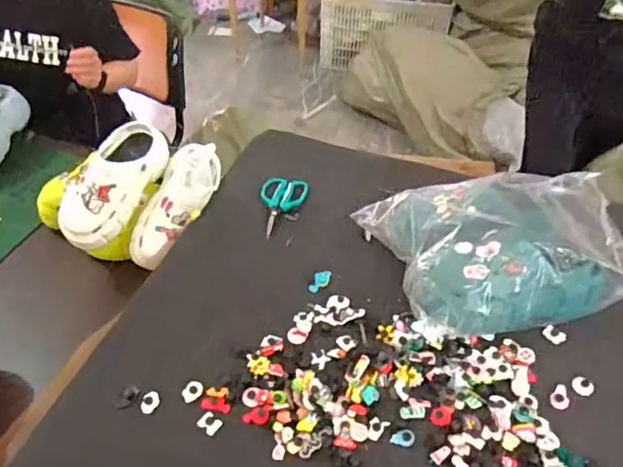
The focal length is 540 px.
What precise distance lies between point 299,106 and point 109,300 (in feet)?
5.781

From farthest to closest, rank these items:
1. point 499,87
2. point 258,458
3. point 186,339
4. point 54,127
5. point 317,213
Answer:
point 499,87, point 54,127, point 317,213, point 186,339, point 258,458

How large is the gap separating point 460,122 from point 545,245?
1.538 meters

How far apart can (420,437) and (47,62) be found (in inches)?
46.90

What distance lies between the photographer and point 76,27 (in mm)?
1292

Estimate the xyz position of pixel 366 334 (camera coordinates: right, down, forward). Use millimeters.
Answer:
(77, 144, 775)

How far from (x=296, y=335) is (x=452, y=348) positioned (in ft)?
0.716

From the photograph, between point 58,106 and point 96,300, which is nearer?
point 96,300

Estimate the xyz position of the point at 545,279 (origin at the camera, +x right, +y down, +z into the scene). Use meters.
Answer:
(0.318, 0.062, 0.747)

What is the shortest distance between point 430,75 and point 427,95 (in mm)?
103

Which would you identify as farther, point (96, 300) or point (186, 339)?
point (96, 300)

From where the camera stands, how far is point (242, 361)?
0.743 metres

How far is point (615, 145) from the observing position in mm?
1274

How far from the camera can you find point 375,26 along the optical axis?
8.546 ft

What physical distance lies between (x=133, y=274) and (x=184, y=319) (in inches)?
12.47

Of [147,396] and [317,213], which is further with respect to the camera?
[317,213]

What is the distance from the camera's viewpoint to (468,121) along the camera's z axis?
84.94 inches

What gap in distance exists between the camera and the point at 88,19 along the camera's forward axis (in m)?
1.295

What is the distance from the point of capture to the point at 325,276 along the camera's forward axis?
2.801 feet

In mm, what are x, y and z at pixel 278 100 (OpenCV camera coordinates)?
(-162, -638, 2572)

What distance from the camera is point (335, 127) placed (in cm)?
250.0

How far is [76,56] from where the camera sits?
1.118 meters

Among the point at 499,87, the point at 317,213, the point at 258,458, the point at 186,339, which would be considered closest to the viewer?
the point at 258,458
